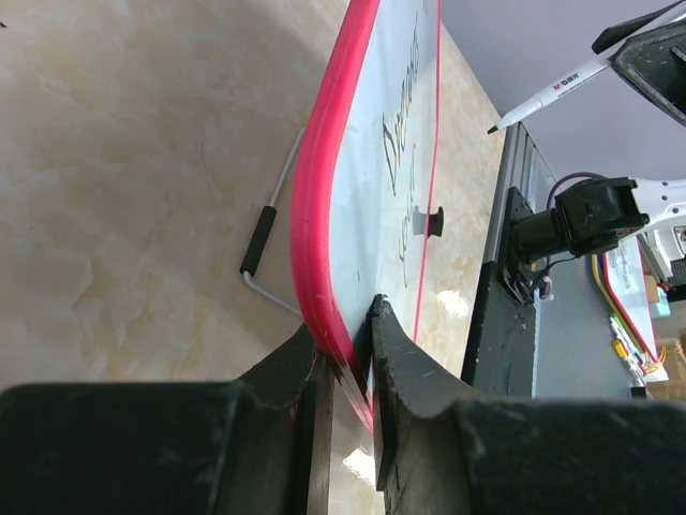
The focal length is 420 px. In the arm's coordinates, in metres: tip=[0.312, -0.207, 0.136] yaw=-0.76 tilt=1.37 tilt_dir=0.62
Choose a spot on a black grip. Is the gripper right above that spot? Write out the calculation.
Black grip: at (261, 235)
Where the gripper would land: (205, 359)
Offset right in the picture ≈ 0.024 m
Offset up in the picture ≈ 0.084 m
Picture right, in the arm's axes = (cos(yaw), sin(yaw)) = (cos(-0.76), sin(-0.76)) = (0.725, -0.689)
Picture up, in the arm's axes = (-sin(yaw), cos(yaw)) = (0.689, 0.725)
Move = offset right × picture right + offset up × picture up = 0.024 × (0.725, -0.689) + 0.084 × (0.689, 0.725) = (0.075, 0.044) m
Target = tip + move = (0.312, -0.207) + (0.075, 0.044) = (0.387, -0.163) m
Length of the move = √(0.075² + 0.044²) = 0.087 m
Lined up (within 0.02 m)? 0.087 ≥ 0.02, so no
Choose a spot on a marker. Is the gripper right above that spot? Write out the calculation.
Marker: at (577, 77)
Where the gripper would land: (205, 359)
Offset right in the picture ≈ 0.129 m
Offset up in the picture ≈ 0.158 m
Picture right, in the arm's axes = (cos(yaw), sin(yaw)) = (cos(-0.76), sin(-0.76)) = (0.725, -0.689)
Picture up, in the arm's axes = (-sin(yaw), cos(yaw)) = (0.689, 0.725)
Move = offset right × picture right + offset up × picture up = 0.129 × (0.725, -0.689) + 0.158 × (0.689, 0.725) = (0.202, 0.026) m
Target = tip + move = (0.312, -0.207) + (0.202, 0.026) = (0.514, -0.181) m
Length of the move = √(0.202² + 0.026²) = 0.204 m
Lined up (within 0.02 m)? 0.204 ≥ 0.02, so no
